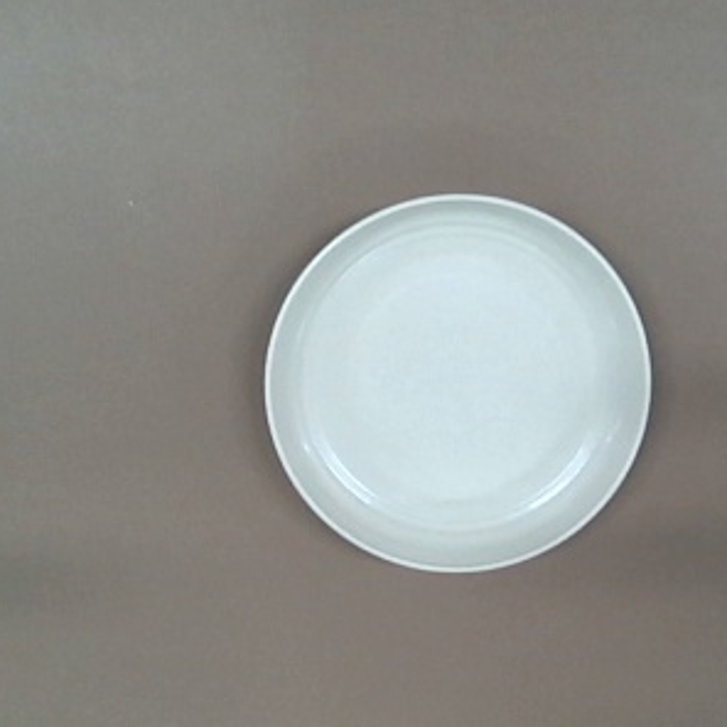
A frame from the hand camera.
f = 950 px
Point to the beige plate, then give the depth in cm.
=> (x=460, y=384), 50.6 cm
